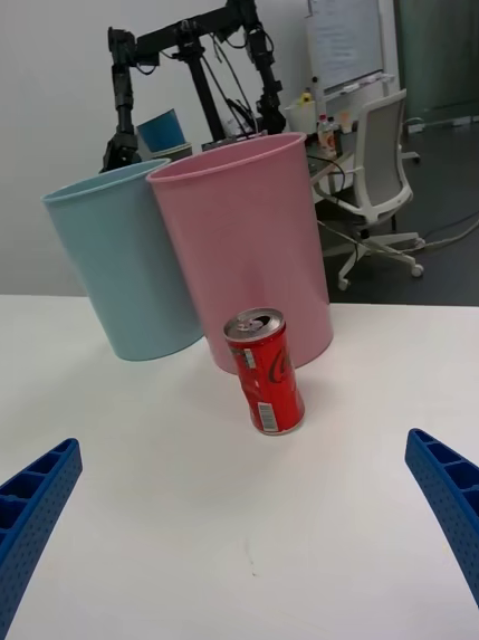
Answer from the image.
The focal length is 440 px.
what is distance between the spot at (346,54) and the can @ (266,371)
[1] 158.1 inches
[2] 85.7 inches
[1]
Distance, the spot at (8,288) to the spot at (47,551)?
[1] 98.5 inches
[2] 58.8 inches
[2]
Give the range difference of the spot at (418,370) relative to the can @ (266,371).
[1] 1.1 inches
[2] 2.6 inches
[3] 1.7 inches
[2]
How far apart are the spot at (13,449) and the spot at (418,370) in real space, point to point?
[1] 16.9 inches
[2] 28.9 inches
[1]
